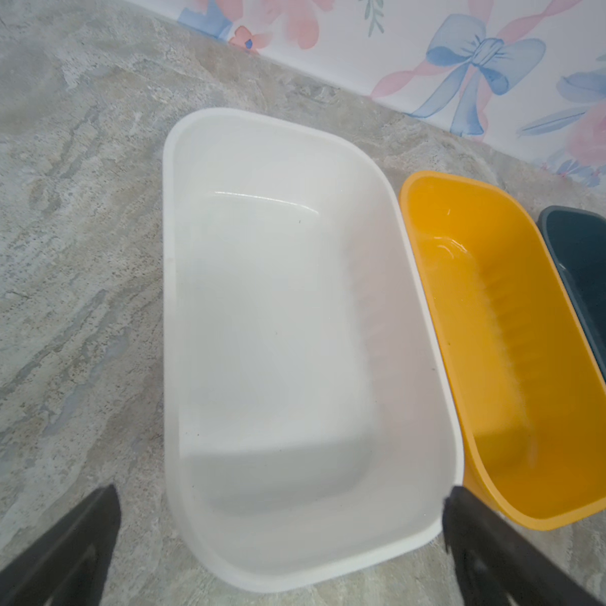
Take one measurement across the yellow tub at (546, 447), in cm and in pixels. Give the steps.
Actual size ≈ 24.8 cm
Opposite edges: (481, 182), (559, 526)
Size in the image = √((559 − 481)² + (526 − 182)²) = 353 px
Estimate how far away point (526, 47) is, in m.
0.39
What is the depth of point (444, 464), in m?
0.19
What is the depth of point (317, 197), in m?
0.28
